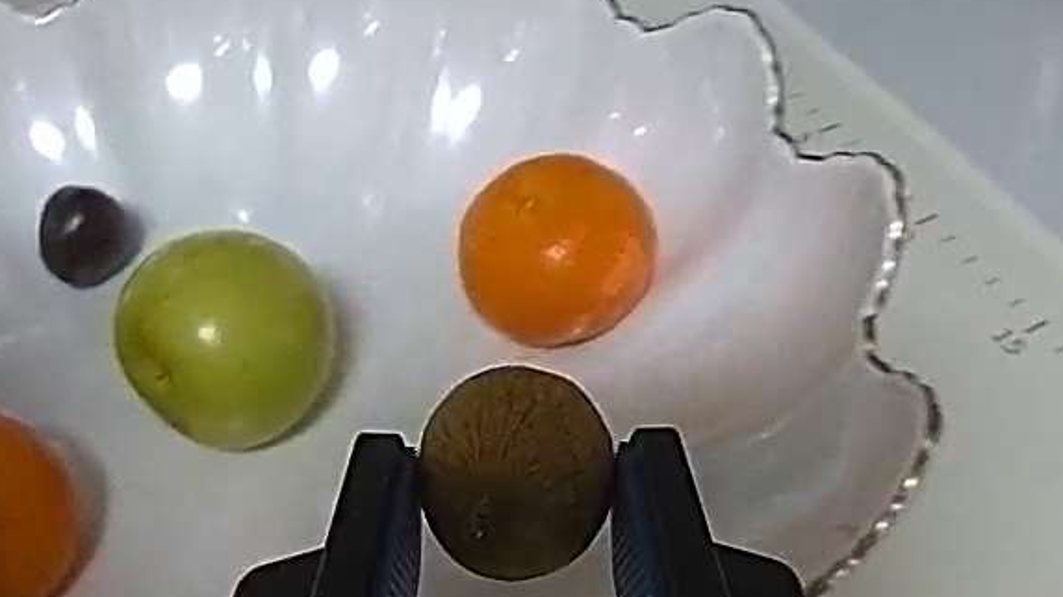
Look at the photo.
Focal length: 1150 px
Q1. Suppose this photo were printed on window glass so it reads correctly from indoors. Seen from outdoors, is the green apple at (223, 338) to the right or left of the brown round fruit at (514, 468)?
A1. Right

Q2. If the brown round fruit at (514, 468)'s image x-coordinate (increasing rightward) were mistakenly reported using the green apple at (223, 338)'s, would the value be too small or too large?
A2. Too small

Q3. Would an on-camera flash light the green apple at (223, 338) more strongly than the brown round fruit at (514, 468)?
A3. No

